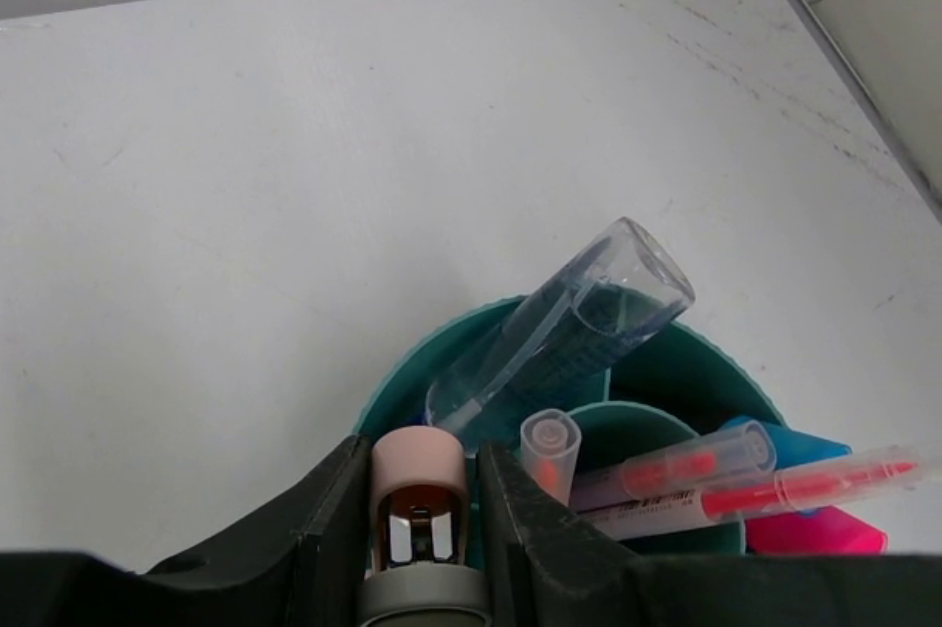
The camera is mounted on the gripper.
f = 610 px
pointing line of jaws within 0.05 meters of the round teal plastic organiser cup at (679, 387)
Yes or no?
No

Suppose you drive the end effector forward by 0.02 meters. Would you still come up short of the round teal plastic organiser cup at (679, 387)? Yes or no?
Yes

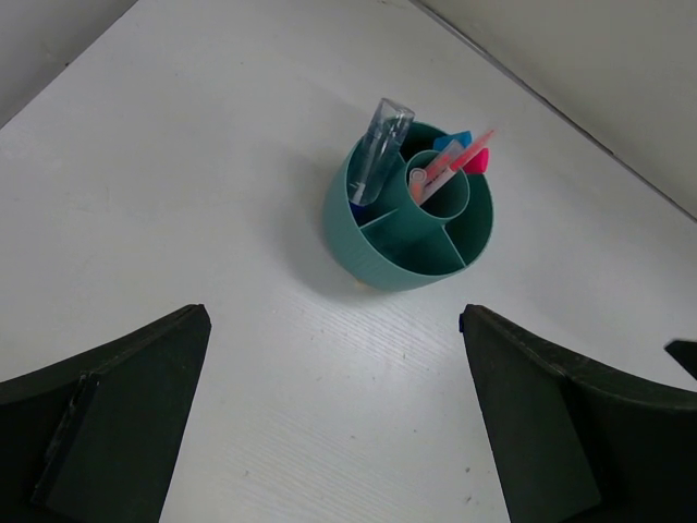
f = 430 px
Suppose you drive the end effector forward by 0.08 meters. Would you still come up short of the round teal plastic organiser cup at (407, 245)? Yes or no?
Yes

